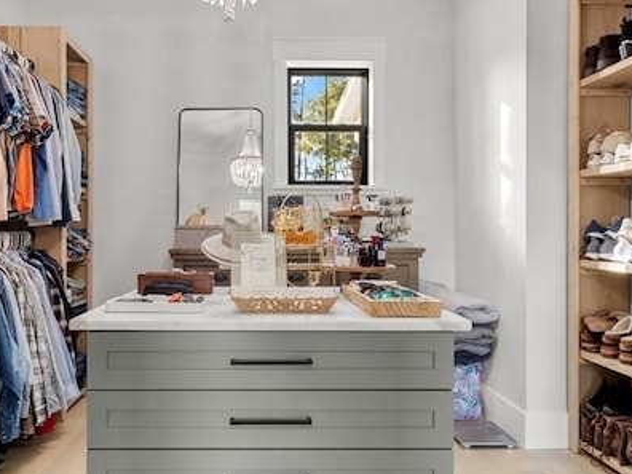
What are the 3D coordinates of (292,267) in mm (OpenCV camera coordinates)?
(-84, 106, 2234)

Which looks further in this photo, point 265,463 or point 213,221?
point 213,221

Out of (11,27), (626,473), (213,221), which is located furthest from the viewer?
(213,221)

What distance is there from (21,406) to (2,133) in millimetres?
1139

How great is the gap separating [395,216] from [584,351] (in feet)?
3.88

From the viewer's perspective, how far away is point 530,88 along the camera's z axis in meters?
3.22

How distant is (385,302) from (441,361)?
21cm

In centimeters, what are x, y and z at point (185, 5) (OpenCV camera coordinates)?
(-90, -159, 431)

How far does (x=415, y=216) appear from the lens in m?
4.53

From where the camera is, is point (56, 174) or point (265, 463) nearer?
point (265, 463)

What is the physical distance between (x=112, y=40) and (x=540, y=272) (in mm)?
3101

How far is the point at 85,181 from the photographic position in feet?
13.2

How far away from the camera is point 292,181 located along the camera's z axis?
14.7ft

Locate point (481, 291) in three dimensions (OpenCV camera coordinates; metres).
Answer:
(0.97, 0.32, 3.90)

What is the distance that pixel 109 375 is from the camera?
5.22 feet

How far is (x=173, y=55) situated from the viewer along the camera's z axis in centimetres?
432

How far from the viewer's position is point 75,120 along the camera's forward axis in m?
3.81

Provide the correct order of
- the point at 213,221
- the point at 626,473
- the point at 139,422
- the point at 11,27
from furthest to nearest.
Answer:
the point at 213,221, the point at 11,27, the point at 626,473, the point at 139,422

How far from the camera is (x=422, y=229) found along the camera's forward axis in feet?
14.8

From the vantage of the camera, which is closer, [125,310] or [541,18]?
[125,310]

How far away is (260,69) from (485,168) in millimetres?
1648

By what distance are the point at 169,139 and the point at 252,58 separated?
2.62 feet

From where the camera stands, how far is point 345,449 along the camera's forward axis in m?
1.66
